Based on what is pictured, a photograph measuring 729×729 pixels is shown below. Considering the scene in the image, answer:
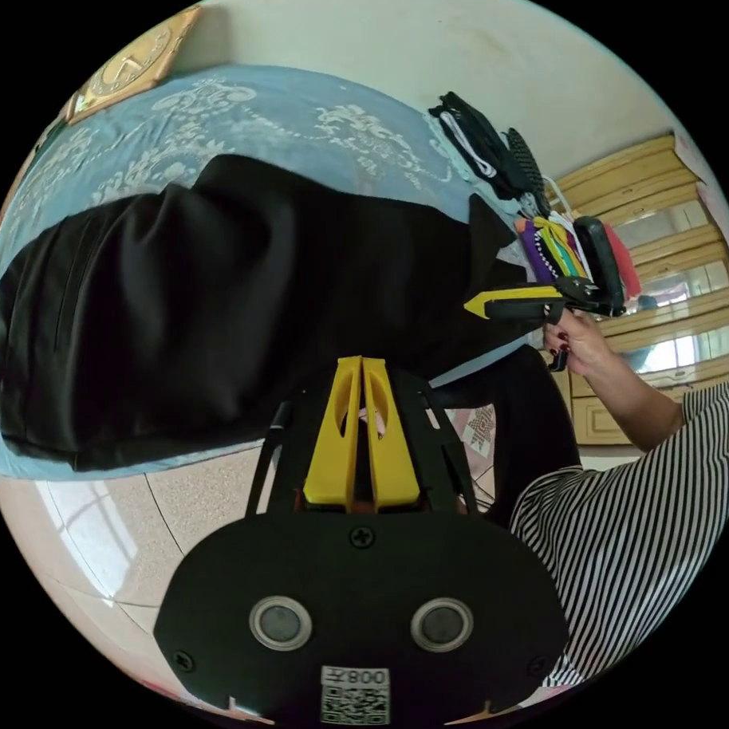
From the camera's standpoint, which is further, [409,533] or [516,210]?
[516,210]

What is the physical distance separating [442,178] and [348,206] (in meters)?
0.476

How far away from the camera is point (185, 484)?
1.997 feet

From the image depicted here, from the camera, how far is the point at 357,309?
0.994 ft

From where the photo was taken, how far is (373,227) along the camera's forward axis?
33.1 cm

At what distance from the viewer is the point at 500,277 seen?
0.539 meters

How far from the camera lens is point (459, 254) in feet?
1.462

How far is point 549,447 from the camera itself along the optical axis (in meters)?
0.411

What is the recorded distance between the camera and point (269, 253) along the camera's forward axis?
238 millimetres

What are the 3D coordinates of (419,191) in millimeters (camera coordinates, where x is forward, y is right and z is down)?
(452, 139, -430)

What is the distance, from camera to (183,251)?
175 millimetres

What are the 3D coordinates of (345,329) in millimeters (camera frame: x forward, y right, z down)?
(293, -25, -47)

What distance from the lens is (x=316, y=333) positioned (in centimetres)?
27.2

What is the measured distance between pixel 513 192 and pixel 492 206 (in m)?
0.181

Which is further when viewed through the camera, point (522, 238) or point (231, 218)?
point (522, 238)

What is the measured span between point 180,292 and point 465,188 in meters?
0.874

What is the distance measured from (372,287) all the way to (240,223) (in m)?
0.199

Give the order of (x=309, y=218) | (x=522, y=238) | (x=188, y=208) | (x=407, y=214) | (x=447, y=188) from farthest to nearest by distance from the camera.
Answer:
(x=522, y=238), (x=447, y=188), (x=407, y=214), (x=309, y=218), (x=188, y=208)

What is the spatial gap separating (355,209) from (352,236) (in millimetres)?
62

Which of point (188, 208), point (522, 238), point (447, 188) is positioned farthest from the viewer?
point (522, 238)

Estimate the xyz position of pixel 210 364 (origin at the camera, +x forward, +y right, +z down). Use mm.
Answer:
(200, -160, -1)

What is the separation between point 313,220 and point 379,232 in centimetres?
11.4

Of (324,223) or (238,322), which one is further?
(324,223)
